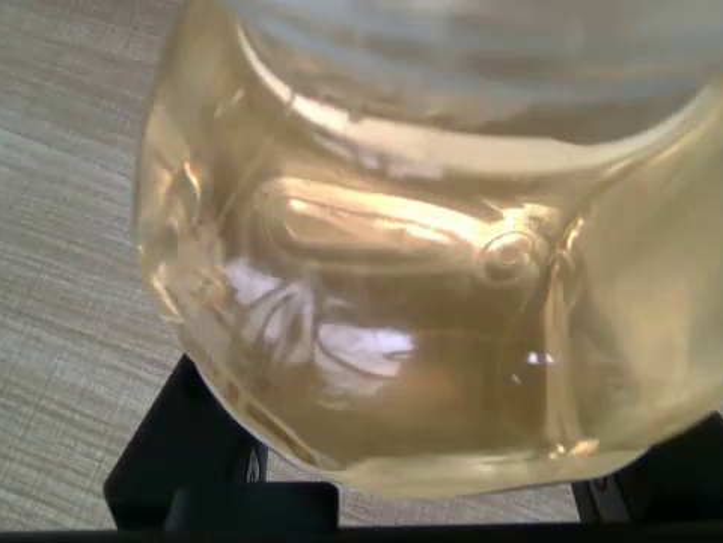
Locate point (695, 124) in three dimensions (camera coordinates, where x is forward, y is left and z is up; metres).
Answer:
(0.178, -0.121, 0.053)

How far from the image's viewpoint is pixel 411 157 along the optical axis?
0.574ft

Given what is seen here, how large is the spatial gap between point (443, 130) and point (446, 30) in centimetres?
4.7

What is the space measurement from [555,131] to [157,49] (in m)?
0.168

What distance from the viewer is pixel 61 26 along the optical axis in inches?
8.52

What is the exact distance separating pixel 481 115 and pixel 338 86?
0.055m

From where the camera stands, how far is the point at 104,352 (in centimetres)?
17.4

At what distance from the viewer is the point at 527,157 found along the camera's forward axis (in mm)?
172

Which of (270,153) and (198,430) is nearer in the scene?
(198,430)

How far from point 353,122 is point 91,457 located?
148mm

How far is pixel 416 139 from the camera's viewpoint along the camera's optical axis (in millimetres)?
178

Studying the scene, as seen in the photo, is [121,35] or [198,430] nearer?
[198,430]

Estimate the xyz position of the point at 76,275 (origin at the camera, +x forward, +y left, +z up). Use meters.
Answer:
(0.183, 0.107, -0.001)

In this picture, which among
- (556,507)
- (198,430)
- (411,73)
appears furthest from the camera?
(411,73)

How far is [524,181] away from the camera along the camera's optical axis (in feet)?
0.550

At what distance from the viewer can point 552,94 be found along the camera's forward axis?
0.603 feet

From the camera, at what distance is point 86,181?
0.194 meters

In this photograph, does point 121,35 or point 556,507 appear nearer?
point 556,507

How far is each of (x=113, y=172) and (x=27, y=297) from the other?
5.7cm

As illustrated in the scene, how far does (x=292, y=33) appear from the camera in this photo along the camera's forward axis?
19.7 centimetres

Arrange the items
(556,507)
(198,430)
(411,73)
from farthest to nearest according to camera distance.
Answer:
(411,73), (556,507), (198,430)

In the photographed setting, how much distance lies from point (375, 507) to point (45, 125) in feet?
0.646

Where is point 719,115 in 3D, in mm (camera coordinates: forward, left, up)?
(182, -132, 58)
